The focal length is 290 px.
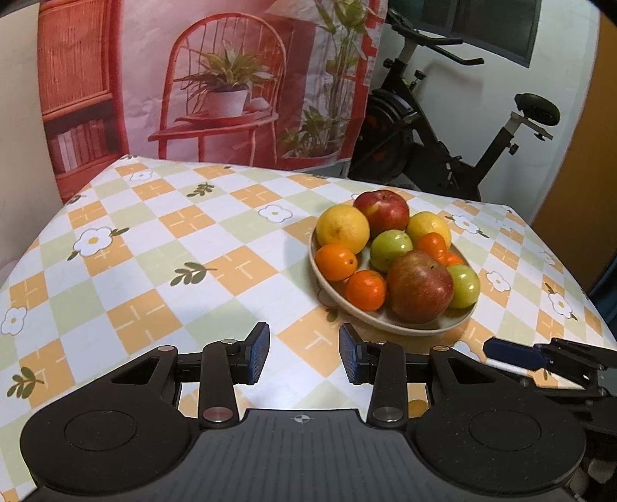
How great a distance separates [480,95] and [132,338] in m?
1.59

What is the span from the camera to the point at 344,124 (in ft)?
3.81

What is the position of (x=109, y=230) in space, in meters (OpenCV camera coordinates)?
(-0.239, -0.039, 0.298)

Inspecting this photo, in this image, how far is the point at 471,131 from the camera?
3.830 ft

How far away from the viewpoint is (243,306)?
0.25m

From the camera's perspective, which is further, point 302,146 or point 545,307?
point 302,146

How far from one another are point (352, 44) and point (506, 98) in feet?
2.57

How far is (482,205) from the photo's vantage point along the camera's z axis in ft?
1.77

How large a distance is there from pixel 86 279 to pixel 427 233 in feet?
1.22

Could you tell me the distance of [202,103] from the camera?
2.272 ft

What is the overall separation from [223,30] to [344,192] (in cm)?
60.3

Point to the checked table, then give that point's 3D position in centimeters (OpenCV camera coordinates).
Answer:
[162, 247], at (-15.4, -1.5, 29.2)

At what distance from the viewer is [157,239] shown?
11.87 inches

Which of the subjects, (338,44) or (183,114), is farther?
(338,44)

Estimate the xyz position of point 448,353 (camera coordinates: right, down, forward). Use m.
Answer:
(0.052, 0.033, 0.089)

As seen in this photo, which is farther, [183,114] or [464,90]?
[464,90]

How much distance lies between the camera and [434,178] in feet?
4.00

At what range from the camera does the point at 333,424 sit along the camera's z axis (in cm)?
5.7
